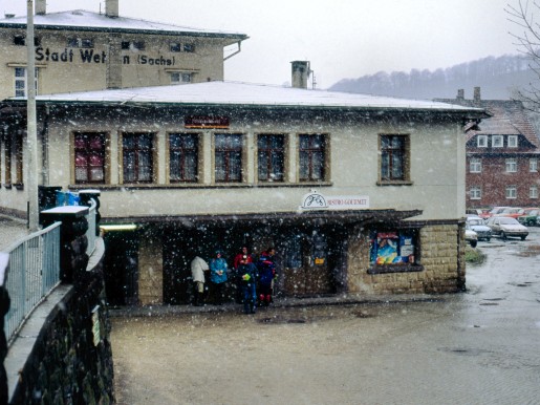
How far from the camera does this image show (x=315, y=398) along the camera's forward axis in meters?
12.8

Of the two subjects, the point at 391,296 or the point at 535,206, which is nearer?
the point at 391,296

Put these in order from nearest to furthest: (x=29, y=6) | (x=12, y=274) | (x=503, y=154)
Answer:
(x=12, y=274), (x=29, y=6), (x=503, y=154)

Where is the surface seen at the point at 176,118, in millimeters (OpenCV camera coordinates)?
(-2920, -2641, 23543)

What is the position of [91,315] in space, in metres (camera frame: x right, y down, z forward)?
(-2.29, 1.45, 9.65)

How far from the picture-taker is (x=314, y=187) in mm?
25173

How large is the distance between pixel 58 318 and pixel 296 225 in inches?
719

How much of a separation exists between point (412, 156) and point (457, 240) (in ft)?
11.3

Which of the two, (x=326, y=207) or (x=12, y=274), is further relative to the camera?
(x=326, y=207)

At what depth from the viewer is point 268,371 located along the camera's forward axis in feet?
48.3

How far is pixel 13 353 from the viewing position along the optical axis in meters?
4.87

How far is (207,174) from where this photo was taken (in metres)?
24.0

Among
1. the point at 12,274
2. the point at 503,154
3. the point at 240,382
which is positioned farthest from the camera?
the point at 503,154

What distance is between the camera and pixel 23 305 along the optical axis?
6054mm

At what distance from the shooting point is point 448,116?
1044 inches

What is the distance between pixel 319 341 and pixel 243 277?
4.43m

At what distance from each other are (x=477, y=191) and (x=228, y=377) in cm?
5996

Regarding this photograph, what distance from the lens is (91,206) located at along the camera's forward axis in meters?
15.7

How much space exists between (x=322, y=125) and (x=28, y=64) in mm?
10716

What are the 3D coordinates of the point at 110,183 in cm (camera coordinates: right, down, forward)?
(-487, -59, 2296)

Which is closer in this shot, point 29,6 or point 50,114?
point 29,6

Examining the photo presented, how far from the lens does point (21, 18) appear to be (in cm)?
3880

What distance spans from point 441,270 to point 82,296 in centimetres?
1973
